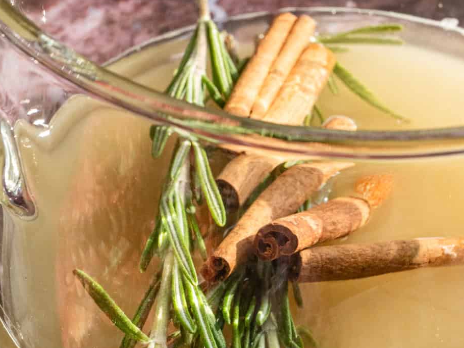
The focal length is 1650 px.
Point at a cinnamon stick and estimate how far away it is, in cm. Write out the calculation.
Position in the image: (266, 212)
Endpoints: (204, 275), (349, 163)
Size in pixels = √((349 − 204)² + (275 − 163)²) = 183 px
Real size ≈ 4.0 cm
Distance from the camera = focal length × real size ÷ size in pixels = 1650 × 4.0 ÷ 183 = 36.1 cm
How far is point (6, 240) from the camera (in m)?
0.399
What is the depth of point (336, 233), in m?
0.364
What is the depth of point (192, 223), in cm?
38.3
